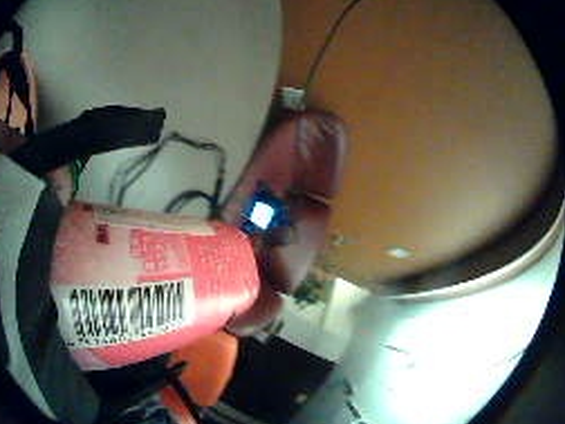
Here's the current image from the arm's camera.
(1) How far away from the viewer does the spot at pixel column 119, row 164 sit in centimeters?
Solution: The picture puts the spot at pixel column 119, row 164 at a depth of 17.3 cm.
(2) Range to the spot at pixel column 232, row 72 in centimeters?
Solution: The spot at pixel column 232, row 72 lies at roughly 28.8 cm from the camera.
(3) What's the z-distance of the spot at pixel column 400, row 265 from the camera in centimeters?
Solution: The spot at pixel column 400, row 265 has a depth from the camera of 137.4 cm.
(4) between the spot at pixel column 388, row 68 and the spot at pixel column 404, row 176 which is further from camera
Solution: Between the spot at pixel column 388, row 68 and the spot at pixel column 404, row 176, the more distant from the lens is the spot at pixel column 404, row 176.
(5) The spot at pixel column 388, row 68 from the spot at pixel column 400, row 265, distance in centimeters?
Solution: The Euclidean distance from the spot at pixel column 388, row 68 to the spot at pixel column 400, row 265 measures 155.3 cm.
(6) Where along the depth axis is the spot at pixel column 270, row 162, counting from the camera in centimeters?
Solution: The range from the camera to the spot at pixel column 270, row 162 is 59.2 cm.
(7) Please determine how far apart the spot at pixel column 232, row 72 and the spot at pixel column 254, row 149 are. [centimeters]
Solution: The vector from the spot at pixel column 232, row 72 to the spot at pixel column 254, row 149 has a length of 25.2 cm.
